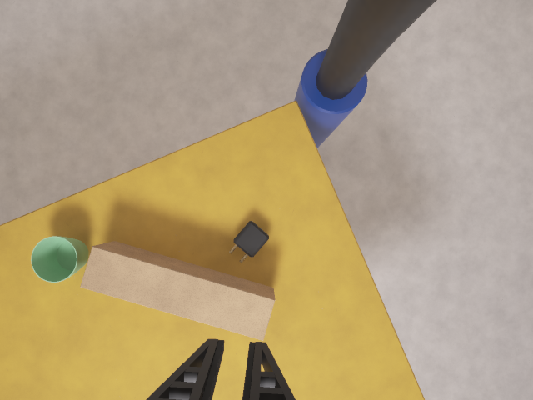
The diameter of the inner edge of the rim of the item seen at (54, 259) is 5.6cm.
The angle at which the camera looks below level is 89°.
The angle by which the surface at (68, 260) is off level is 0°.
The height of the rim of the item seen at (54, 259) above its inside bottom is 4.3cm.
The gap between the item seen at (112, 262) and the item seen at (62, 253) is 2.1cm.
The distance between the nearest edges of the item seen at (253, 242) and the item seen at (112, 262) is 2.2cm.
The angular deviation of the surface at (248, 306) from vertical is 90°.
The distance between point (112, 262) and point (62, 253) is 11.3cm.
